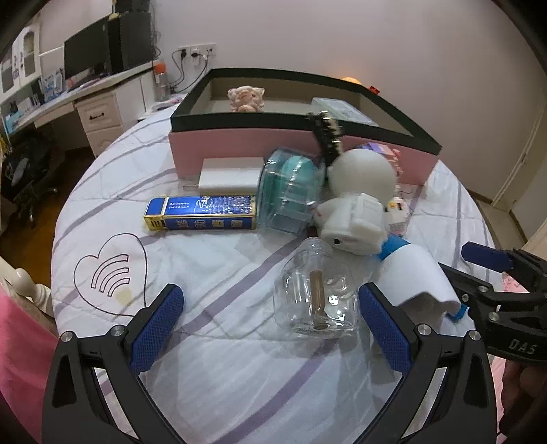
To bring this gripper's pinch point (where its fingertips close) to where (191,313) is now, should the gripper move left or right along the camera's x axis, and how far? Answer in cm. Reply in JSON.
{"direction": "left", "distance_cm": 4.1}

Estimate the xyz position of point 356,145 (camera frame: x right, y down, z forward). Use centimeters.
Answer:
(7.8, -7.0, 16.4)

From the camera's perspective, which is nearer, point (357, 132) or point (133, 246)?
point (133, 246)

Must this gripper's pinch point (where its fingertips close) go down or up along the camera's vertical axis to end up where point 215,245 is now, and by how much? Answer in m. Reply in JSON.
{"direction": "up", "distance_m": 0.022}

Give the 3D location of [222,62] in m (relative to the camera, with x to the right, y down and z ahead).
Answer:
(-0.276, -0.988, 0.977)

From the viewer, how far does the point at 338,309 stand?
0.105 metres

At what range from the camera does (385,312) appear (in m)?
0.077

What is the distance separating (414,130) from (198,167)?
26.4 centimetres

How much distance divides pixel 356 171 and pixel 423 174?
15.8cm

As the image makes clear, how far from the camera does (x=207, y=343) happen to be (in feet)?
0.302

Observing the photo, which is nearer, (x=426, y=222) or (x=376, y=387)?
(x=376, y=387)

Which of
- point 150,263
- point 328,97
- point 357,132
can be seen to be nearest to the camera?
point 150,263

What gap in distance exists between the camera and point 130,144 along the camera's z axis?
203 millimetres

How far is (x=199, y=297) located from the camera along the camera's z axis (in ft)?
0.353

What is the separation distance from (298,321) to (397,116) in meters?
0.301

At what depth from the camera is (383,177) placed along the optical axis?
11.4 cm

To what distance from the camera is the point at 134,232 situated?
0.129 metres

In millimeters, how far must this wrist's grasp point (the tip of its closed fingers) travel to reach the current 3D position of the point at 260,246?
22

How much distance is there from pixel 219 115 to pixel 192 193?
0.211 ft

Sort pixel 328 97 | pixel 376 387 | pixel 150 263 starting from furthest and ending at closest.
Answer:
pixel 328 97 → pixel 150 263 → pixel 376 387

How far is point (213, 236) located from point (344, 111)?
0.223m

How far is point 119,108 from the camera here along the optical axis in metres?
0.709

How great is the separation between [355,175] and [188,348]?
13.2cm

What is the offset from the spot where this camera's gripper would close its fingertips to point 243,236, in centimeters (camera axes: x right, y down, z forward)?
(-1.6, -2.7, 0.7)

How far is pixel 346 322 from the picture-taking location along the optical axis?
102mm

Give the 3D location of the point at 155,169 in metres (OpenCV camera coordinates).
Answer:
(-0.107, -0.052, 0.174)

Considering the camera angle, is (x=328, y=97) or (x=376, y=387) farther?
(x=328, y=97)
